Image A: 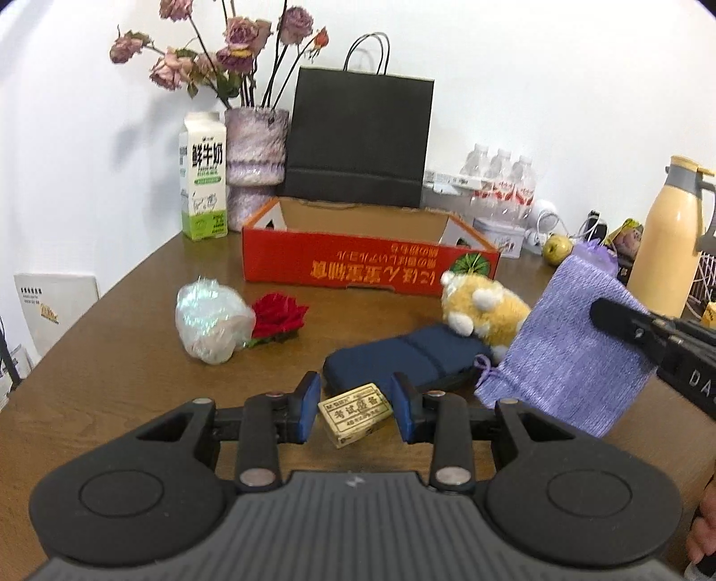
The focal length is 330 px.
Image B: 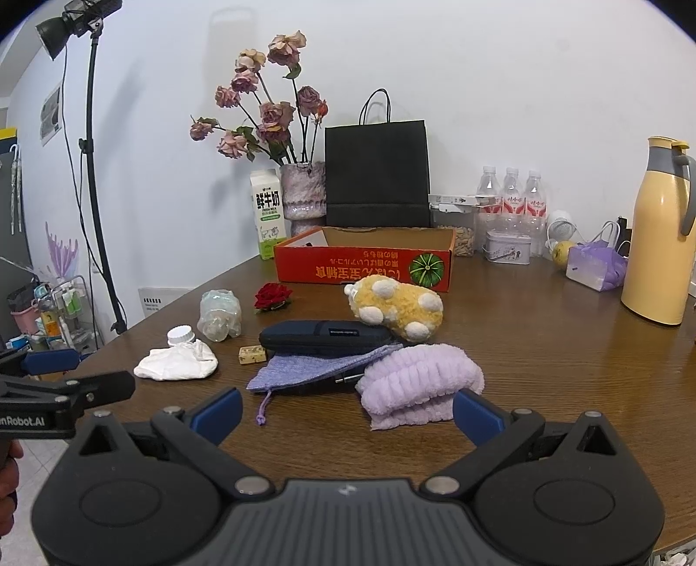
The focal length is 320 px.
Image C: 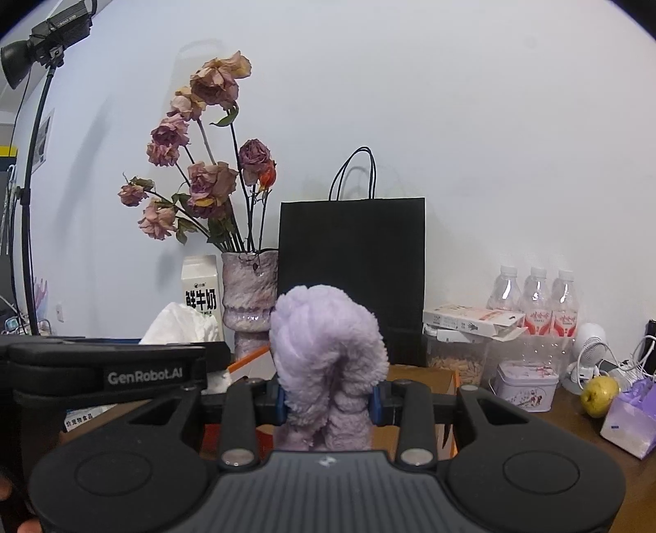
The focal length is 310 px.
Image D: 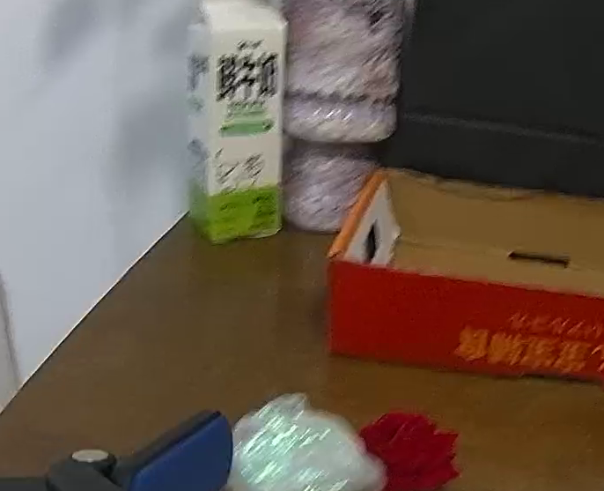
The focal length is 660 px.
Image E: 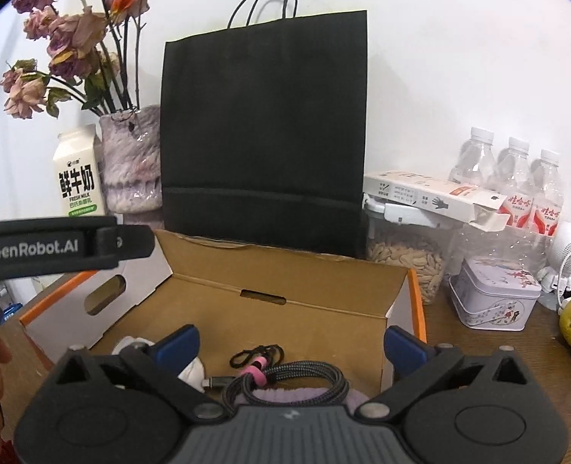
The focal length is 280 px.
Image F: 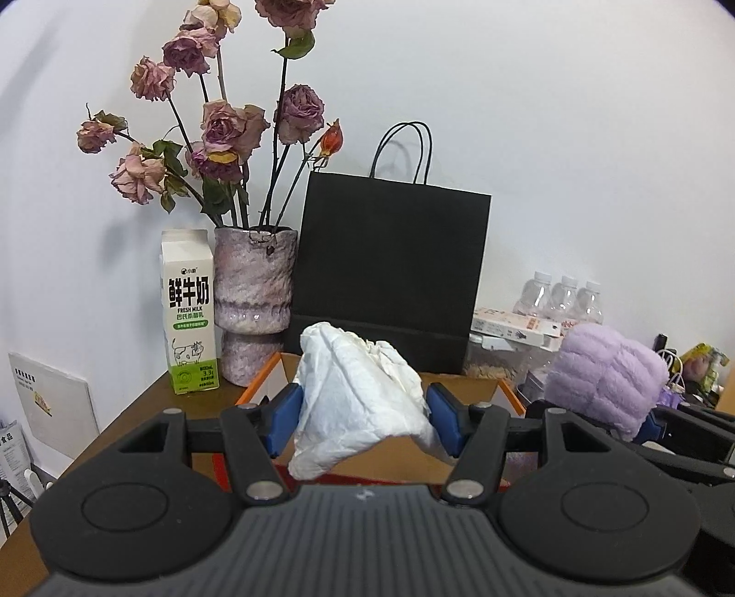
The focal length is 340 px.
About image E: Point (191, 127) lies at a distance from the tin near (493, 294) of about 398 mm.
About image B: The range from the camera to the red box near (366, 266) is 553 mm.
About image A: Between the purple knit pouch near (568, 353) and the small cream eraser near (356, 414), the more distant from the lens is the purple knit pouch.
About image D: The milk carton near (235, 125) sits 594 mm from the camera.
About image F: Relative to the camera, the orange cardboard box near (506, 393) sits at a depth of 438 mm.
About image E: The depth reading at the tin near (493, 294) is 248 mm.
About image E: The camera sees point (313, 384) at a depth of 210 mm.
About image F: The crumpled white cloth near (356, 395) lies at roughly 124 mm from the camera.
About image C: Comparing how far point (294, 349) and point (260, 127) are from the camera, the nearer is point (294, 349).
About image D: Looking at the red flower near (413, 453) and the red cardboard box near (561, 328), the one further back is the red cardboard box.
